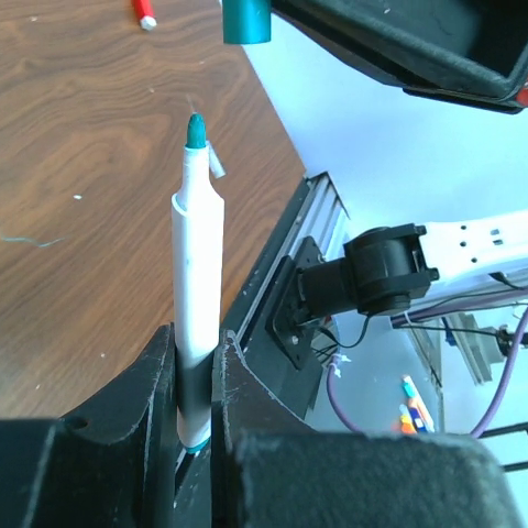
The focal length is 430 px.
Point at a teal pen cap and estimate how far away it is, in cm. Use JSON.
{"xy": [248, 21], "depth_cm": 10.3}
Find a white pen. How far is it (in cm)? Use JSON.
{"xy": [196, 275], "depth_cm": 10.9}
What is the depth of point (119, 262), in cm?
31.5
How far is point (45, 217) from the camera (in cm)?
27.4
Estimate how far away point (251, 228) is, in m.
0.490
